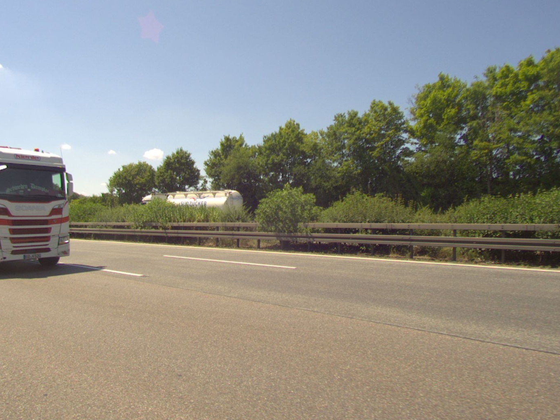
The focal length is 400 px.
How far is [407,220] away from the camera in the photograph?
1512 cm

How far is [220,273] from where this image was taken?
415 inches

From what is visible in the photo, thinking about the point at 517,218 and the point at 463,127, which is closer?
the point at 517,218

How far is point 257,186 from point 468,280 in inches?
1587

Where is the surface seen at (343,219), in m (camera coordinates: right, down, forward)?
(2.40, 0.37, 16.14)

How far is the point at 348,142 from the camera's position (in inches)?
1632

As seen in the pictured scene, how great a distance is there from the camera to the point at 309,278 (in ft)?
31.9

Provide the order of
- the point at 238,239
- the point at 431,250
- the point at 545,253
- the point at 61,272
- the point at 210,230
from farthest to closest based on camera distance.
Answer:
the point at 210,230 → the point at 238,239 → the point at 431,250 → the point at 545,253 → the point at 61,272

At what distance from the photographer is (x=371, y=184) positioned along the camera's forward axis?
1822 inches

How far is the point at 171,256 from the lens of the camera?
15.4 m

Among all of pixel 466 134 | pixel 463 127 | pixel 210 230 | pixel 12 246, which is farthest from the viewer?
pixel 463 127

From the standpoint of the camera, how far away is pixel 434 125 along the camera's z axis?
38870 mm

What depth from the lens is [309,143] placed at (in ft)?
151

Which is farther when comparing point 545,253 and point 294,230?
point 294,230

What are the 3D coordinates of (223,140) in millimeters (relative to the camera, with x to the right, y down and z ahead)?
(-7324, -8711, 51824)

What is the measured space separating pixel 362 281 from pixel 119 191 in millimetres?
61769

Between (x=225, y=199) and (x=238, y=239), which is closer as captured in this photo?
(x=238, y=239)

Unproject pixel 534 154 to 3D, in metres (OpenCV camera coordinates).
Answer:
(20.10, -4.30, 34.97)

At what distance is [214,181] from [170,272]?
142 feet

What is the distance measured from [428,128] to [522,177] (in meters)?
8.94

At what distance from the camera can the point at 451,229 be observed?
1344 cm

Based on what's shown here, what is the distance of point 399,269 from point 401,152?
3021cm

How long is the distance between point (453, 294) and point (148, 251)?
13661 mm
